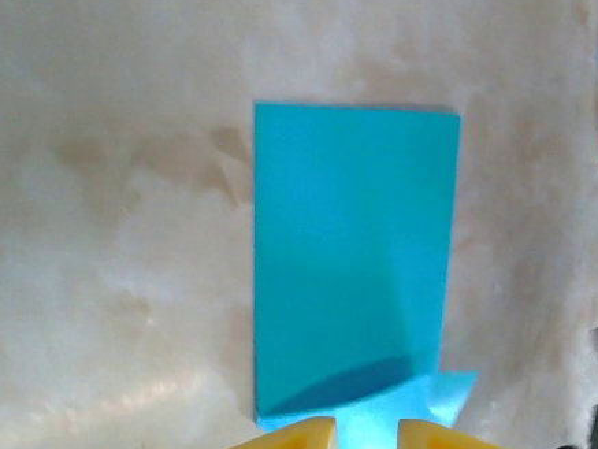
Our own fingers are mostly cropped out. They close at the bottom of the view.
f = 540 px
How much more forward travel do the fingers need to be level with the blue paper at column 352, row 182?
0.098 metres.
